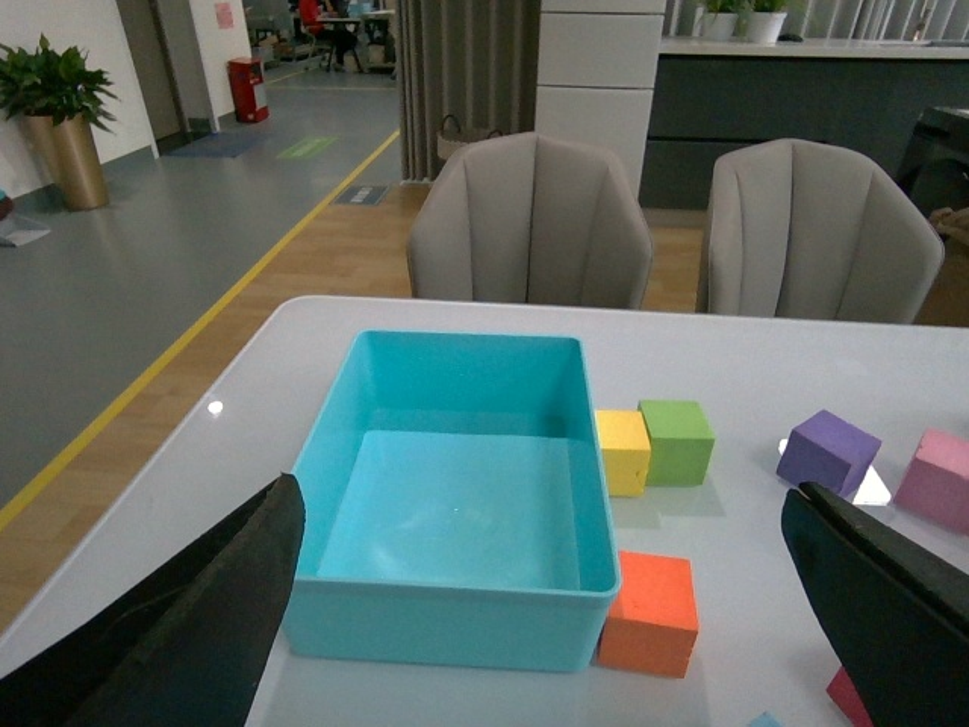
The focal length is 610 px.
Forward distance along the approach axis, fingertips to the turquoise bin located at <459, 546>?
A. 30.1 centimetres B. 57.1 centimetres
A
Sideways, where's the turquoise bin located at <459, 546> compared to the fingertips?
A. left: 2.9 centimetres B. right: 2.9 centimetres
A
